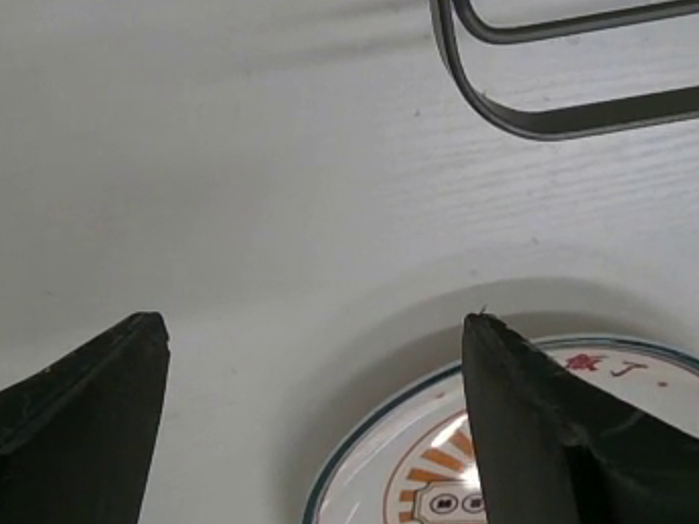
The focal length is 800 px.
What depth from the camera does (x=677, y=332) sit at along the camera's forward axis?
0.314 metres

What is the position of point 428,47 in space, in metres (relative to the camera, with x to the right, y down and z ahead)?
(0.024, -0.066, 0.243)

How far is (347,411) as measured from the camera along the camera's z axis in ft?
1.051

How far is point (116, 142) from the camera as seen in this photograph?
0.250 meters

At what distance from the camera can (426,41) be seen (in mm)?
242

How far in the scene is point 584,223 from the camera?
0.283 metres

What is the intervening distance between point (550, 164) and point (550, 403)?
186 mm

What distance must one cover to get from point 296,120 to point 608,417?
7.04 inches

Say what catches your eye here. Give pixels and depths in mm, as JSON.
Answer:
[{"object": "rack", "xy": [659, 7], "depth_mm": 242}]

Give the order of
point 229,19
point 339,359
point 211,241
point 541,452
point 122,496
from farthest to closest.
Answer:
point 339,359 > point 211,241 > point 229,19 > point 122,496 > point 541,452

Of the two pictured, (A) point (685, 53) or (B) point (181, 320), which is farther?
(B) point (181, 320)

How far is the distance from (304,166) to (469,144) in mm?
55

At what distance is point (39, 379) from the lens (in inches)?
4.20

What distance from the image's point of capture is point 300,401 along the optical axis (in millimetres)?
315

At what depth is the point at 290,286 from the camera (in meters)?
0.286

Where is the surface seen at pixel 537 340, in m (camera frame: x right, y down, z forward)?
(0.068, 0.028, 0.288)

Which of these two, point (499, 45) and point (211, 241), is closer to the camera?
point (499, 45)

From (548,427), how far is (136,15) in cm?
18.8
